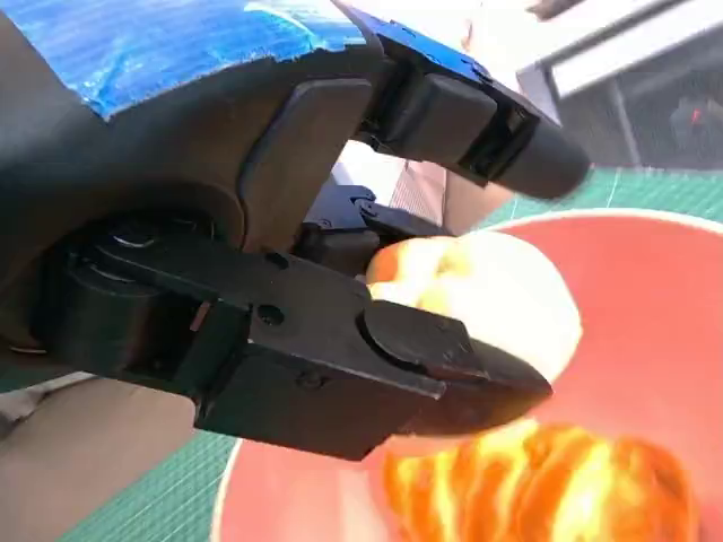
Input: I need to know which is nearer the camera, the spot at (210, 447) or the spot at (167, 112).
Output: The spot at (167, 112).
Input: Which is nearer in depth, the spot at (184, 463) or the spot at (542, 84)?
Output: The spot at (184, 463).
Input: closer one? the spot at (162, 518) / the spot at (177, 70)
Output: The spot at (177, 70).
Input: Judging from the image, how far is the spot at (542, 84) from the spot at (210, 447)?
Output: 80.7 cm.
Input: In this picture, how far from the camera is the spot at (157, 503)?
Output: 34.7 cm.
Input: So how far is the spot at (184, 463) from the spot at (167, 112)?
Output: 38.5 cm.
